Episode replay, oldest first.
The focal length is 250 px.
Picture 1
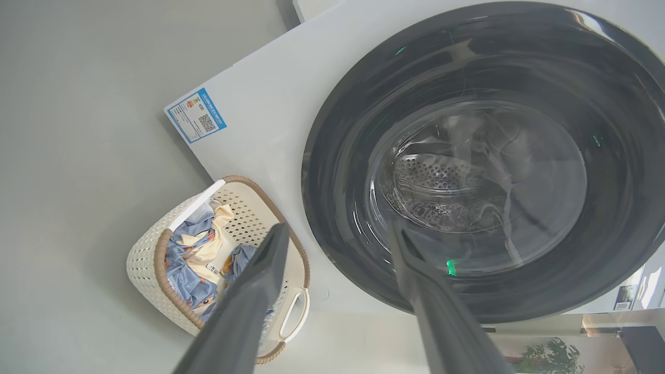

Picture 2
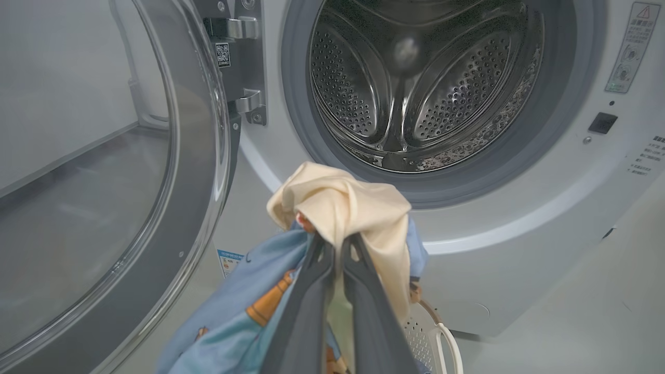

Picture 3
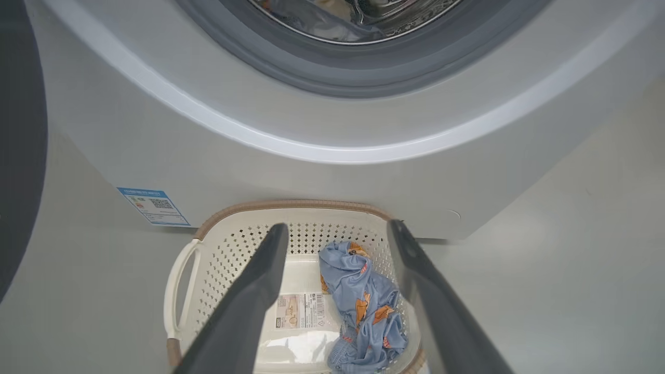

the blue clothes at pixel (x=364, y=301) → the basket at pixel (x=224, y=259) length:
20.6 cm
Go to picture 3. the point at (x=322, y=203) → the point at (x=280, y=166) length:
8.6 cm
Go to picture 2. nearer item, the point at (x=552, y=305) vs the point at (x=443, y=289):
the point at (x=443, y=289)
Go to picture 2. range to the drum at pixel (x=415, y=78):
57.0 cm
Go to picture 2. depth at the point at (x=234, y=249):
45.9 cm
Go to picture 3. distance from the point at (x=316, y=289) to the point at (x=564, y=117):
39.1 cm
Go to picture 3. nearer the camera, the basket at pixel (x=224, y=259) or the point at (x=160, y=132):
the point at (x=160, y=132)
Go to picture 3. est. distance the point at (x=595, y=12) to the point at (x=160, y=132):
41.1 cm
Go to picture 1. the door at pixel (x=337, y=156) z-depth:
36.4 cm
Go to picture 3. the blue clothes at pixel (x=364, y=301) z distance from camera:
33.6 cm
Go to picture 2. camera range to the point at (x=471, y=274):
40.5 cm
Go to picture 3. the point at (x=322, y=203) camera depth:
36.1 cm
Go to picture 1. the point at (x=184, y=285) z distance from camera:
39.1 cm
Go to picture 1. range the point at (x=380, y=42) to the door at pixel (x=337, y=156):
15.0 cm
